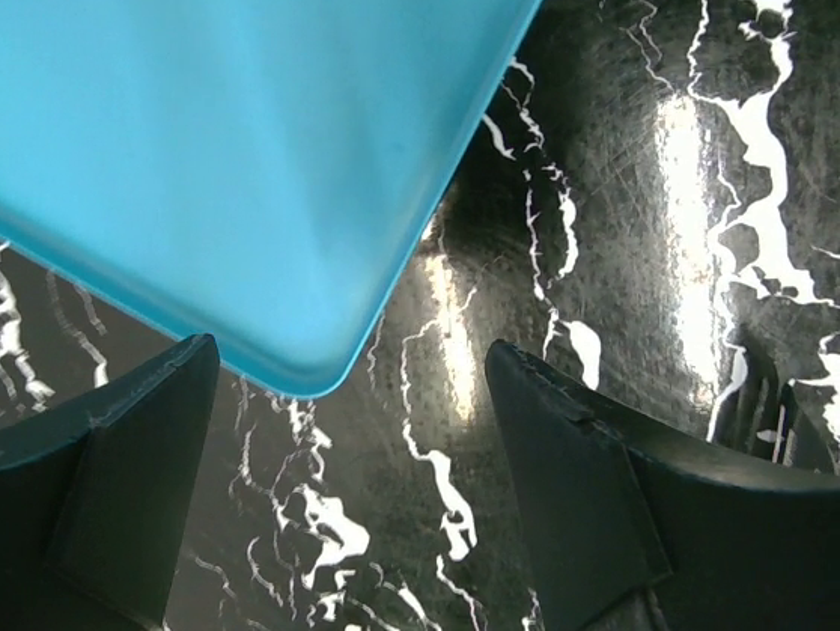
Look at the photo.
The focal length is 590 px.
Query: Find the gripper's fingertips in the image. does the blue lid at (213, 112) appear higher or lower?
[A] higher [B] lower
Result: [A]
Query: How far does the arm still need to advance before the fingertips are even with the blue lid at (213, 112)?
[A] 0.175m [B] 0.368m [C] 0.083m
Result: [C]
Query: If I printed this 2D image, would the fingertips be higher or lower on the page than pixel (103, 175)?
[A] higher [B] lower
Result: [B]
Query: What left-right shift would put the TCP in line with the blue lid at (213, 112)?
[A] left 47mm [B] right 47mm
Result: [A]
